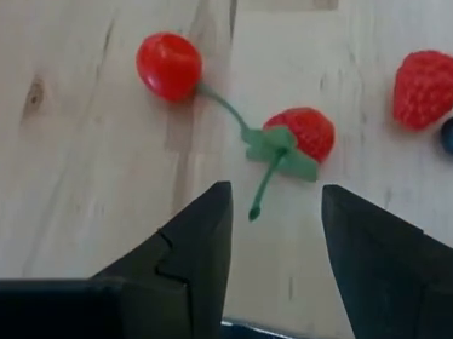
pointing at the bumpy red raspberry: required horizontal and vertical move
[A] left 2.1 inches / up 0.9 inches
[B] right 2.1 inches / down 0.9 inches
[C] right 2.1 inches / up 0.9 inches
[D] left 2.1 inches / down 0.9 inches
[C]
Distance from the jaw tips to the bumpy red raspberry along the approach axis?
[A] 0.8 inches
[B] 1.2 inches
[B]
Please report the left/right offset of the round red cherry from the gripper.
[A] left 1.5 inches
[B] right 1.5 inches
[A]
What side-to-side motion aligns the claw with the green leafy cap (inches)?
Right 0.4 inches
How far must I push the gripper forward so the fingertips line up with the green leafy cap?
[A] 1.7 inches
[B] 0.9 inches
[B]
